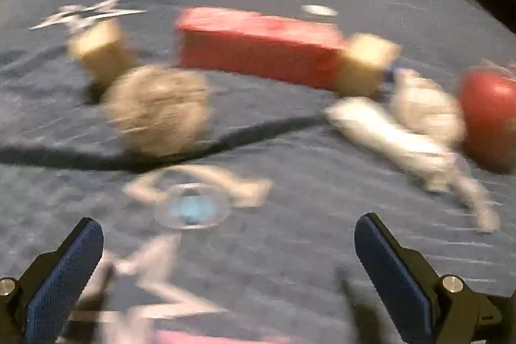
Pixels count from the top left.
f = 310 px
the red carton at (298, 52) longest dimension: 12.6 cm.
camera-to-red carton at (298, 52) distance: 23.0 cm.
